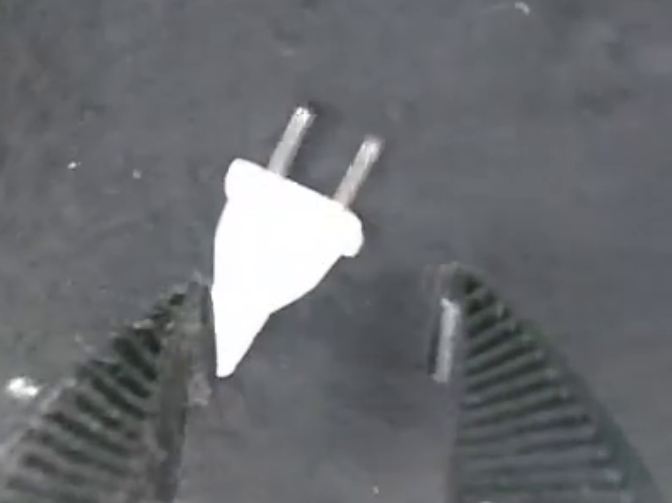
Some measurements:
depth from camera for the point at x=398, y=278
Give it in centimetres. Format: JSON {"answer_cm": 14.8}
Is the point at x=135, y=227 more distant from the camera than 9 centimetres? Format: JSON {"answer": true}
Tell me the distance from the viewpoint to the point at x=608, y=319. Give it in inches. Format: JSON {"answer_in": 6.1}
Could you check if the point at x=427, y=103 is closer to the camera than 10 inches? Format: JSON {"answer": true}
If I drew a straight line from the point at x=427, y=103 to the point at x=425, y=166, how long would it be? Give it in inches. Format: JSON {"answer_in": 0.5}
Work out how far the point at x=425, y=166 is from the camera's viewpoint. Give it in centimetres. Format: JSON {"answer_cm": 13.6}
